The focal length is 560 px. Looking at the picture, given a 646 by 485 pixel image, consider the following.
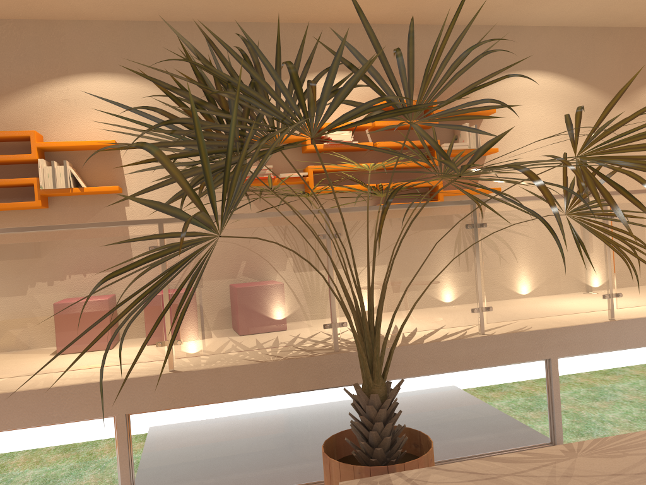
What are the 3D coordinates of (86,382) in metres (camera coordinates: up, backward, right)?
(-0.79, -3.16, -1.34)

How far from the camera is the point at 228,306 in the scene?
3.34 meters

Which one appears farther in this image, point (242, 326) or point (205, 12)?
point (205, 12)

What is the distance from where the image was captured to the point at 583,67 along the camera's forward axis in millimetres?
5500

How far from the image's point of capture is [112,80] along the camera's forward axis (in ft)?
14.9

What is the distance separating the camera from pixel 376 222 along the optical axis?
10.8 feet

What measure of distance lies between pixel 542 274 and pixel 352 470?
1.97m

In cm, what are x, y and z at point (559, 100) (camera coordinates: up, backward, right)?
(138, -544, 230)

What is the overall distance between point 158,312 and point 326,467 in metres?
1.29

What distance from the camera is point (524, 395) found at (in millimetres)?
3769

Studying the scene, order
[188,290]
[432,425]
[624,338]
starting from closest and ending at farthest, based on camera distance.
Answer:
1. [188,290]
2. [432,425]
3. [624,338]

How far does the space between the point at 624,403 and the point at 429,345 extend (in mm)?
1562

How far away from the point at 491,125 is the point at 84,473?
4.36 meters

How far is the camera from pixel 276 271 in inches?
134

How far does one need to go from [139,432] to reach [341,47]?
8.47 feet

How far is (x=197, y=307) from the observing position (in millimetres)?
3300

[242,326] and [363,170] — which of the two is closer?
[242,326]

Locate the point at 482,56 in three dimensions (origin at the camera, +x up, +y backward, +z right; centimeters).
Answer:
(76, -229, 65)

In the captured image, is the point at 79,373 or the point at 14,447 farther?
the point at 79,373

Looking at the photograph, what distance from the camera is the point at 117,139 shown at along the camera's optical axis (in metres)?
4.56

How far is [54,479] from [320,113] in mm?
2603

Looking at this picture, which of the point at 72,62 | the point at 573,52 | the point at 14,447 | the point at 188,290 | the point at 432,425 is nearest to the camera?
the point at 188,290

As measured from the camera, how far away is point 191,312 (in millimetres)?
3293
